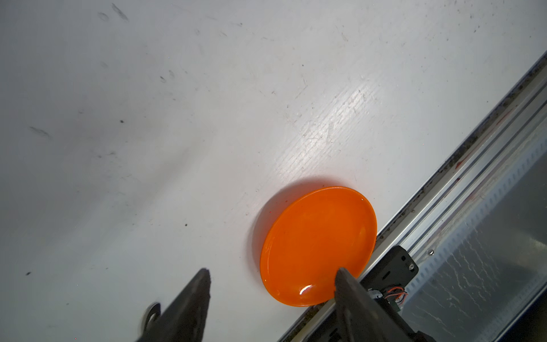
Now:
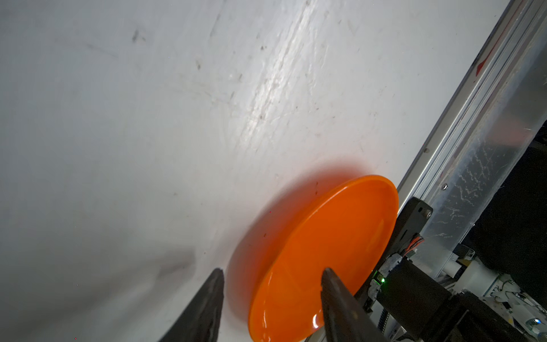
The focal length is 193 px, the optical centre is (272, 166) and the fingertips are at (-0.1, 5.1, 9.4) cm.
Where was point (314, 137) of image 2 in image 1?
[327, 156]
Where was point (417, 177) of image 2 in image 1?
[402, 229]
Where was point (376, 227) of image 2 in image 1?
[358, 234]
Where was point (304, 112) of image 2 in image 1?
[324, 141]
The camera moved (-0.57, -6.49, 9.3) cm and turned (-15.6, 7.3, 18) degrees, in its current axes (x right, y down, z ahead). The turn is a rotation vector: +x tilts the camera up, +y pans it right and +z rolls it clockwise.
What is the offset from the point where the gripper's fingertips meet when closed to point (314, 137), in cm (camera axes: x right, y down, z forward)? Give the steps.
In image 1: (327, 156)
Lens distortion: small
Corrected for the turn = (327, 156) rotated by (15.6, -7.3, -18) degrees = (290, 89)
Shift in y = 89 - 137 = -48 px
Pixels from centre = 89 - 166 = -77 px
Depth = (focal length × move down - pixels from centre × move ahead) / shift = (193 × (-6.49) - (-77) × 9.3) / (-48) = (-1252.57 - (-716.1)) / (-48) = -536.47 / (-48) = 11.2 cm
Right of the camera = (x - centre x) × depth / focal length = (314 - 272) × 11.2 / 193 = 2.4 cm
Down from the camera = (y - centre y) × depth / focal length = (137 - 166) × 11.2 / 193 = -1.7 cm
Offset = (right, down, depth) - fingertips = (2.4, -1.7, 11.2) - (-0.1, 5.1, 9.4) = (2.5, -6.8, 1.8) cm
Between the fingers? no
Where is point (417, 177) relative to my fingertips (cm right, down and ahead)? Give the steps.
In image 1: (402, 229)
Lens distortion: small
Corrected for the turn = (402, 229) rotated by (15.6, -7.3, -18) degrees = (371, 138)
Shift in x = 371 - 417 = -46 px
Pixels from centre = 371 - 272 = 99 px
Depth = (focal length × move right - pixels from centre × move ahead) / shift = (193 × (-0.57) - 99 × 9.3) / (-46) = (-110.01 - 920.7) / (-46) = -1030.71 / (-46) = 22.4 cm
Right of the camera ≈ 16.9 cm
Down from the camera ≈ 1.1 cm
Offset = (right, down, depth) - fingertips = (16.9, 1.1, 22.4) - (-0.1, 5.1, 9.4) = (17.0, -4.0, 13.0) cm
Between the fingers? no
